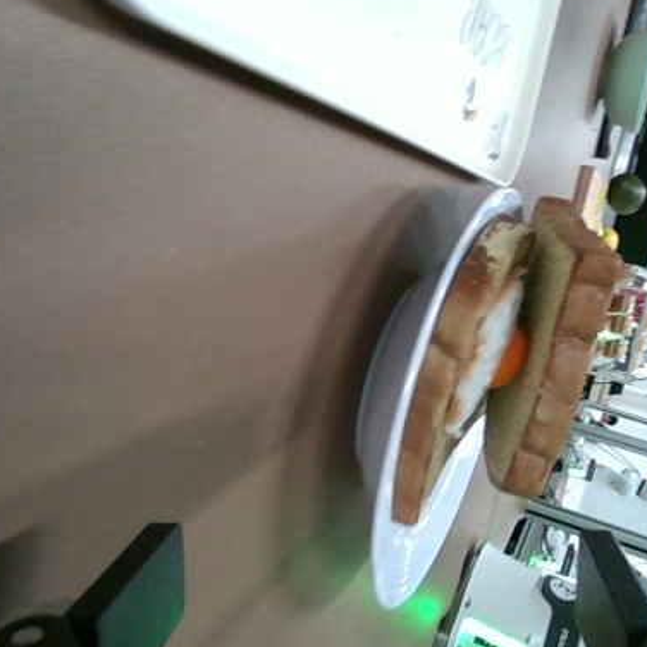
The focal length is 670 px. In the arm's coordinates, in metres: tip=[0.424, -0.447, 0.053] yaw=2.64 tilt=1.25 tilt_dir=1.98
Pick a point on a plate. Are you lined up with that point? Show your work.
Plate: pixel (405, 551)
Spot straight below the gripper: (175, 484)
Gap right in the picture: about 0.081 m
Gap up in the picture: about -0.150 m
Picture right, in the arm's axes = (cos(yaw), sin(yaw)) = (cos(2.64), sin(2.64)) = (-0.877, 0.481)
Picture up, in the arm's axes = (-sin(yaw), cos(yaw)) = (-0.481, -0.877)
Move = gap right * picture right + gap up * picture up = 0.081 * (-0.877, 0.481) + (-0.150) * (-0.481, -0.877) = (0.001, 0.171) m
Goal = tip + move = (0.424, -0.447) + (0.001, 0.171) = (0.425, -0.276) m
Length of the move = sqrt(0.001^2 + 0.171^2) = 0.171 m
Lined up (within 0.02 m)? 0.171 >= 0.02, so no
